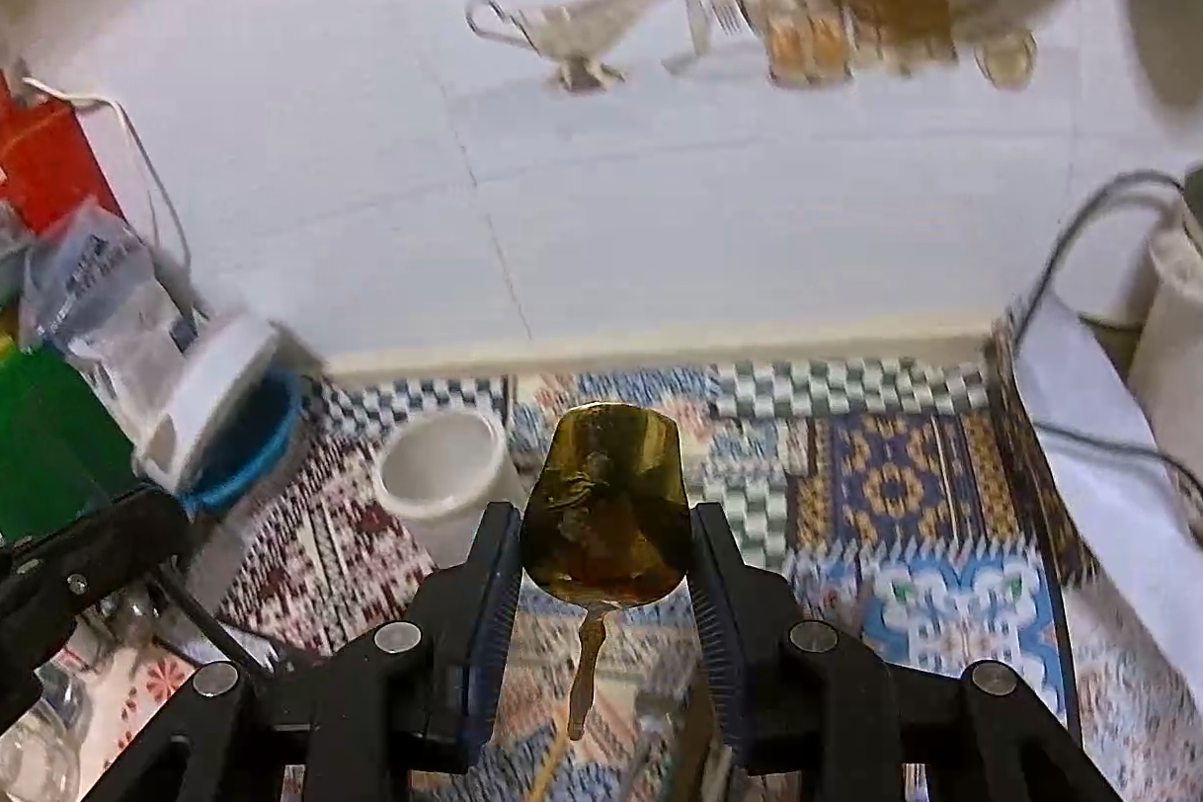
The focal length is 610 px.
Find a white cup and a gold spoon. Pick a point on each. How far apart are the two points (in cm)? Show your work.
White cup: at (445, 466), depth ~ 40.9 cm
Gold spoon: at (604, 532), depth ~ 10.6 cm
Gap in the image plane ~ 11.2 cm
Depth gap = 40.9 - 10.6 = 30.3 cm
Straight-line distance = sqrt(gap in the image plane**2 + depth gap**2) = sqrt(11.2**2 + 30.3**2) = 32.3 cm
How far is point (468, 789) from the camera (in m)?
0.287
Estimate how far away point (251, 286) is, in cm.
53.6
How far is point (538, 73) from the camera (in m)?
0.365
